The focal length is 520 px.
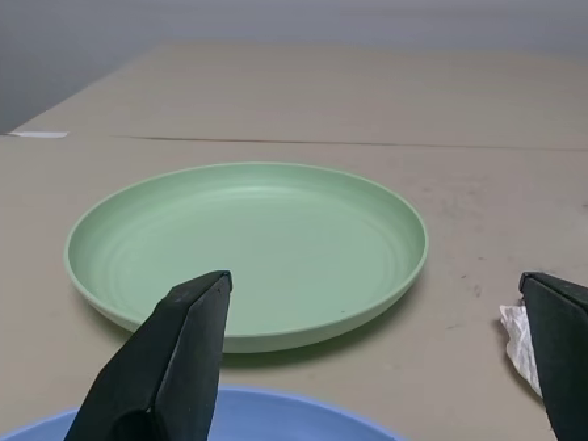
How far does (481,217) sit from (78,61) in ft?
3.821

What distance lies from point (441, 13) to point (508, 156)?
2.231 feet

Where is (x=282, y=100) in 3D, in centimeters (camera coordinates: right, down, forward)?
(-1.3, -15.2, 67.5)

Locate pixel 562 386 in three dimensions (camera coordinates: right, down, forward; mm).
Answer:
(52, 32, 95)

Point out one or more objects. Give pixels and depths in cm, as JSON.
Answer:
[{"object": "pale green plate", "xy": [250, 244], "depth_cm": 31.6}]

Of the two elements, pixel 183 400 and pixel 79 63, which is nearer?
pixel 183 400

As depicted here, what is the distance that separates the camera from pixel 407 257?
0.918 feet

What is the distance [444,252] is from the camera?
1.043 ft

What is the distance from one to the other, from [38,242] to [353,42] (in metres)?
0.910

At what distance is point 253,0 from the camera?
3.636ft

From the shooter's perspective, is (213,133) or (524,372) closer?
(524,372)

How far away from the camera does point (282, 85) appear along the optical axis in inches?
29.77

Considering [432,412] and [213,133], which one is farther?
[213,133]

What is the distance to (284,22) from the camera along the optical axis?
1.115 m

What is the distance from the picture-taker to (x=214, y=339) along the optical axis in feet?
0.354

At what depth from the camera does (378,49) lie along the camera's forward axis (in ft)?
3.527

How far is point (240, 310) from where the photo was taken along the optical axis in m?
0.255

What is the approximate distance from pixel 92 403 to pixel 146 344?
0.046ft
